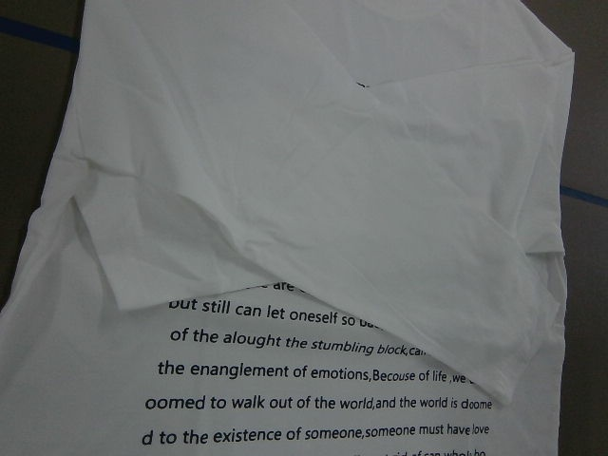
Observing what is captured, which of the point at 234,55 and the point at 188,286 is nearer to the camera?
the point at 188,286

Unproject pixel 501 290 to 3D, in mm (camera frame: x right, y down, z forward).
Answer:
(194, 59, 437)

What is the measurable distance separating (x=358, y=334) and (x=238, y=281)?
111 millimetres

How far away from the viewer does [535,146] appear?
475mm

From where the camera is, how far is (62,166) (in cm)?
28.2

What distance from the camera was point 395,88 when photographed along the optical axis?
0.403 meters

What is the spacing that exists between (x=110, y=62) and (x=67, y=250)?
130 millimetres

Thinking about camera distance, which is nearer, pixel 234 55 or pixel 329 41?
pixel 234 55

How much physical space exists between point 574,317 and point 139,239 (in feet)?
1.512

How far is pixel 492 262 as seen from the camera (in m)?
0.435

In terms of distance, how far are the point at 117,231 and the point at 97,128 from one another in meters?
0.070

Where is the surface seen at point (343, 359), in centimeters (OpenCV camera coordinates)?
(3.1, 10.4, 35.6)

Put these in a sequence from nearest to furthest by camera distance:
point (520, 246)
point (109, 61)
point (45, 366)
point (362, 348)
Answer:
point (45, 366)
point (109, 61)
point (362, 348)
point (520, 246)

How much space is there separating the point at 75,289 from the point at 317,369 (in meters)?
0.184

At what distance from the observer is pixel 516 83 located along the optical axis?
476 millimetres

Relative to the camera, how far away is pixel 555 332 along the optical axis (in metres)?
0.465

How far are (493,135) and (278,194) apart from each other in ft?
0.815

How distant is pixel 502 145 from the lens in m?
0.455

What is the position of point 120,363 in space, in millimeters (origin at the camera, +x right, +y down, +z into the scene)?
(-119, 86, 285)

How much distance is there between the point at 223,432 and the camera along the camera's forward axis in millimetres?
309

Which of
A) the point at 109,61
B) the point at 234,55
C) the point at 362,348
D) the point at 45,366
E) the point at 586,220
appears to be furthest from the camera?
the point at 586,220

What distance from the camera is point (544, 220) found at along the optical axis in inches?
18.34

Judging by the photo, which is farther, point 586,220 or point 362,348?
point 586,220
